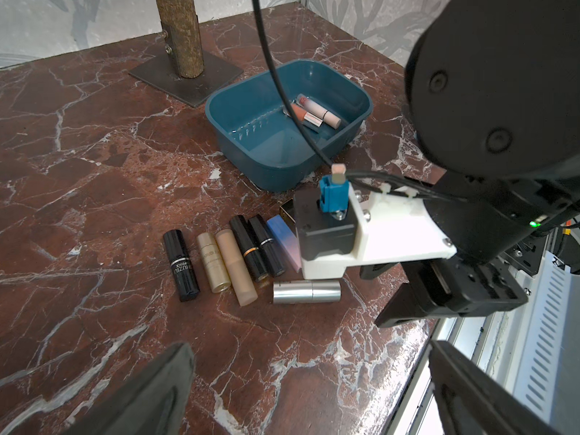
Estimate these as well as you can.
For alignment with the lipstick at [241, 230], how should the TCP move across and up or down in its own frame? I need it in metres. left 0.080 metres, down 0.058 metres
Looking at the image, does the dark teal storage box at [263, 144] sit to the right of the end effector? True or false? false
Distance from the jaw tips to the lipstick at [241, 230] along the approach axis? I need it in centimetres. 19.1 centimetres
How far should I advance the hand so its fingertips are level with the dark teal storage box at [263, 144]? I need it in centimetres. 33.7 centimetres
